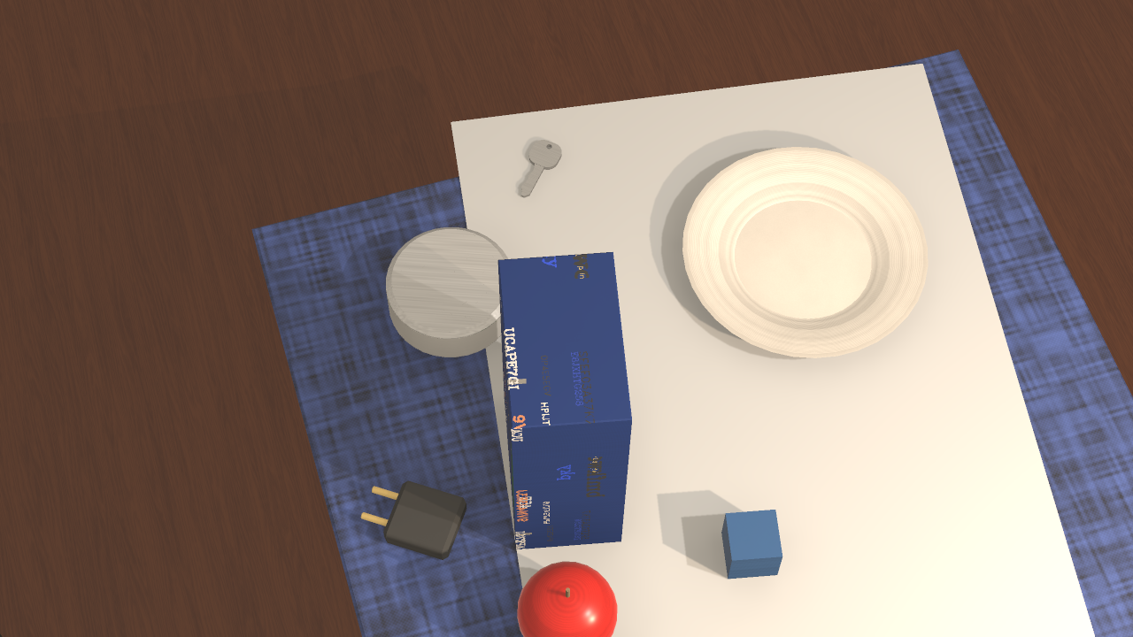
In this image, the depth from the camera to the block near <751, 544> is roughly 118 cm.
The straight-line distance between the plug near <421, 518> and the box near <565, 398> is 19 cm.
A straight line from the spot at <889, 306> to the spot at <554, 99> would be 116 cm long.
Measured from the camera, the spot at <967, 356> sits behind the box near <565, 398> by 22 cm.
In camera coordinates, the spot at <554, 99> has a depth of 240 cm.
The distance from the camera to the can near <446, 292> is 126 cm.
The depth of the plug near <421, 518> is 121 cm.
